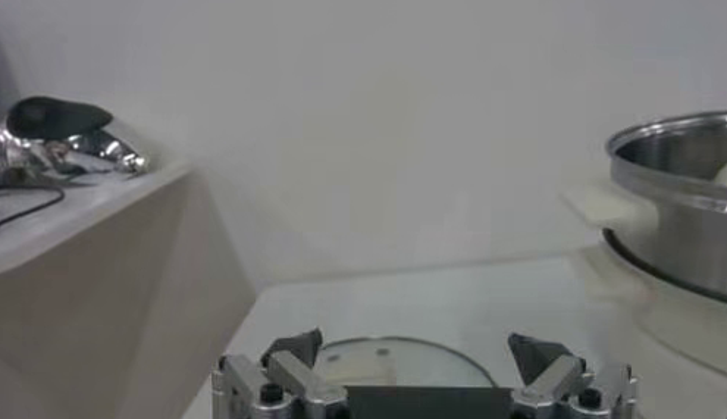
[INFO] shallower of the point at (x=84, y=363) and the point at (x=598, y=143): the point at (x=598, y=143)
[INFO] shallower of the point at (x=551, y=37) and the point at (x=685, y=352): the point at (x=685, y=352)
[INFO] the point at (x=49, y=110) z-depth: 66 centimetres
